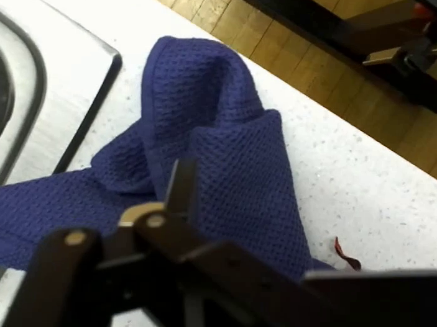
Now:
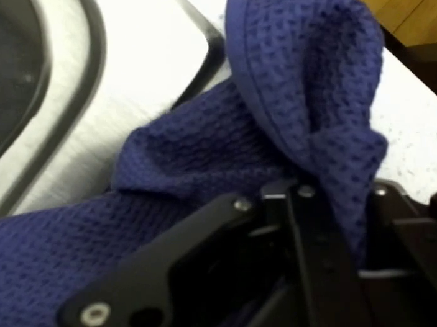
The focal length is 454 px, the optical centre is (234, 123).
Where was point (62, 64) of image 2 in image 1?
[20, 85]
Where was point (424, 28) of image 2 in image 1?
[359, 0]
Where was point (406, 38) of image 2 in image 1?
[346, 10]
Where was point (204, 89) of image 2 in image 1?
[112, 86]
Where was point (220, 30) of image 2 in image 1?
[116, 48]
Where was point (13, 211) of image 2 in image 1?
[5, 182]
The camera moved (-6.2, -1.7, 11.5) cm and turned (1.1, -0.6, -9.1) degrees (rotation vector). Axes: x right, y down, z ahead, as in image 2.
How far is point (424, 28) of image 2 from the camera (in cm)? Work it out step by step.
In image 1: (359, 0)
Lens distortion: small
Corrected for the turn = (359, 0) rotated by (-1.1, 0.6, 9.1) degrees = (381, 31)
Shift in x = 381 − 424 = -43 px
Pixels from centre = 381 − 234 = 147 px
Depth = (focal length × move right − pixels from centre × move ahead) ÷ shift = (454 × (-6.2) − 147 × 11.5) ÷ (-43) = (-2814.8 − 1690.5) ÷ (-43) = -4505.3 ÷ (-43) = 104.8 cm
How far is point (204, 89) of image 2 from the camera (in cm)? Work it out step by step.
In image 1: (112, 86)
Lens distortion: small
Corrected for the turn = (112, 86) rotated by (-1.1, 0.6, 9.1) degrees = (124, 76)
Shift in x = 124 − 204 = -80 px
Pixels from centre = 124 − 234 = -110 px
Depth = (focal length × move right − pixels from centre × move ahead) ÷ shift = (454 × (-6.2) − (-110) × 11.5) ÷ (-80) = (-2814.8 − (-1265)) ÷ (-80) = -1549.8 ÷ (-80) = 19.4 cm
